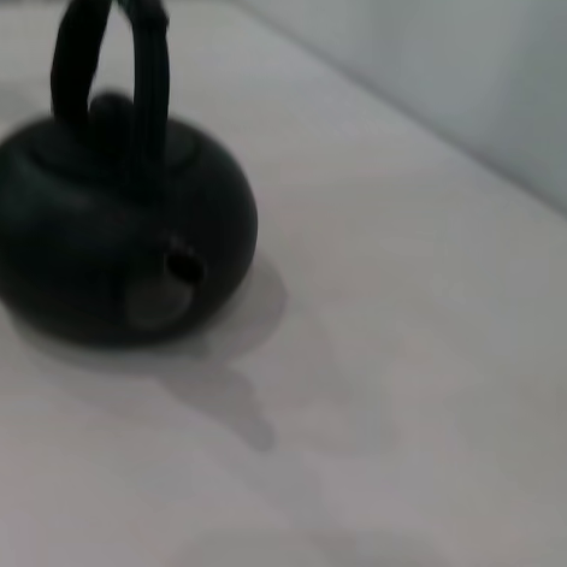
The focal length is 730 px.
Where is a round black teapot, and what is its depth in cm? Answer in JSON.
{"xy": [112, 217], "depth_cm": 28.2}
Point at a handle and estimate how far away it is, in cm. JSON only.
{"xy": [82, 28], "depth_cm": 31.1}
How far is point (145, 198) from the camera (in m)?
0.285
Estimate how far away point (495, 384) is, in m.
0.336
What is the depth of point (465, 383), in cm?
33.5
